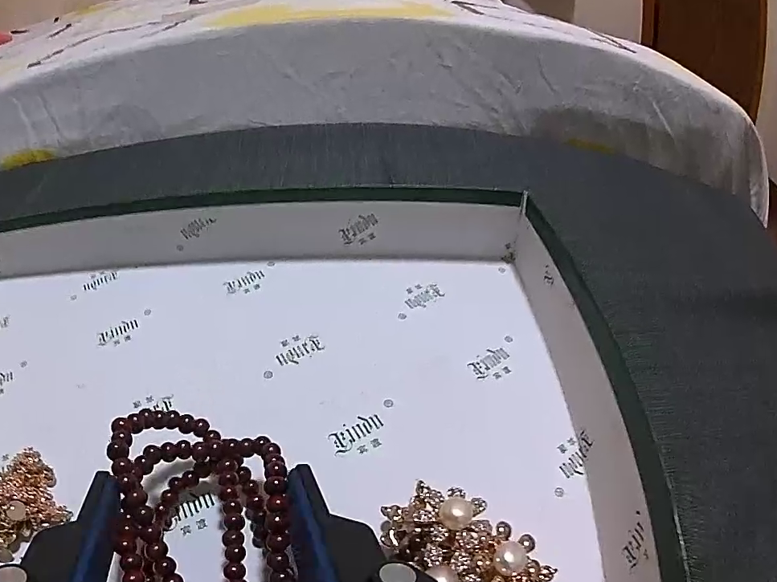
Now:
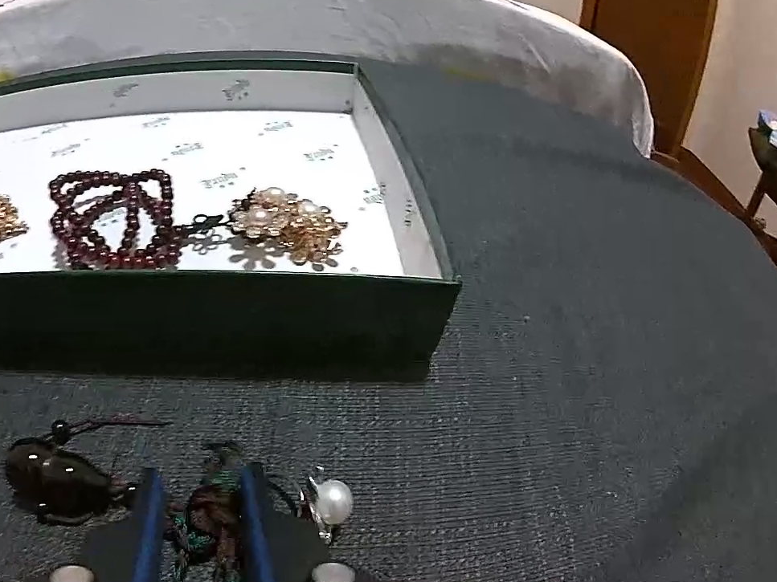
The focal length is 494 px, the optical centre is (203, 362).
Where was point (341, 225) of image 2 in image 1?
[545, 576]
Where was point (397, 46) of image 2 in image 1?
[513, 112]
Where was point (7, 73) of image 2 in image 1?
[48, 151]
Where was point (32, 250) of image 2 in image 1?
hidden
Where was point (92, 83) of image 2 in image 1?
[152, 216]
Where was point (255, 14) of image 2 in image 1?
[345, 75]
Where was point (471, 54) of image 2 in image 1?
[595, 120]
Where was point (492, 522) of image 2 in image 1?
out of view
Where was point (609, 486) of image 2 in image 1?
out of view
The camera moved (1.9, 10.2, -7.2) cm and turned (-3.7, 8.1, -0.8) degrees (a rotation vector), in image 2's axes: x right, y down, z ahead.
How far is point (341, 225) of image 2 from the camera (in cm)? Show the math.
In image 1: (545, 576)
Lens distortion: too large to triangulate
Estimated depth ~ 18.3 cm
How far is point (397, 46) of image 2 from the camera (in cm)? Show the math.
In image 1: (513, 112)
Lens distortion: too large to triangulate
Estimated depth ~ 41.7 cm
